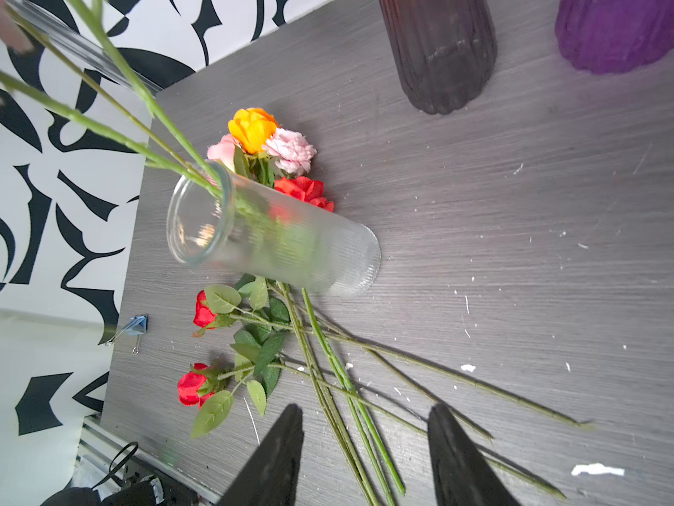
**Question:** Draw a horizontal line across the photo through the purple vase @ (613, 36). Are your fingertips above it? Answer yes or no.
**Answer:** No

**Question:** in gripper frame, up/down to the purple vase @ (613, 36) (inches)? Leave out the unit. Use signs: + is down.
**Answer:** -5.3

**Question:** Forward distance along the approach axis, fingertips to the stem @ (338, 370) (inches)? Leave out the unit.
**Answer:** 6.9

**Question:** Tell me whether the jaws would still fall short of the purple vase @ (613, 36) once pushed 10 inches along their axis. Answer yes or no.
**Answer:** No

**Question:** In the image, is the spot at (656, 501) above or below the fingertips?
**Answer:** Below

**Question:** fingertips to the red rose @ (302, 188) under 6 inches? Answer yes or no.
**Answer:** No

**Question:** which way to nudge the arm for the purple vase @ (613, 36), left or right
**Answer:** right

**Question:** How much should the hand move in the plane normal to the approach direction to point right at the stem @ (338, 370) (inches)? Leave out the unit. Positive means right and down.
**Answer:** [-1.3, 6.7]

